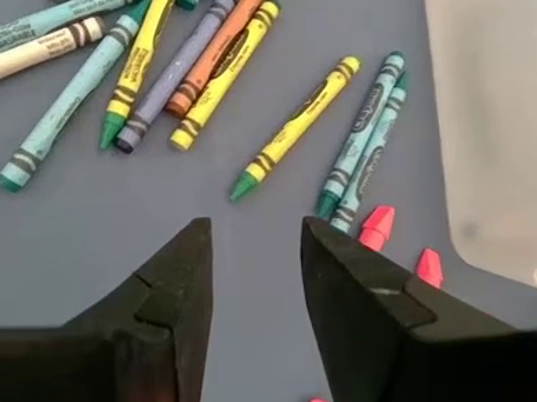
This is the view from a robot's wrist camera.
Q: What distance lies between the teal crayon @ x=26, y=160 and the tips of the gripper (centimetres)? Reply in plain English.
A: Around 9.7 cm, I'd say.
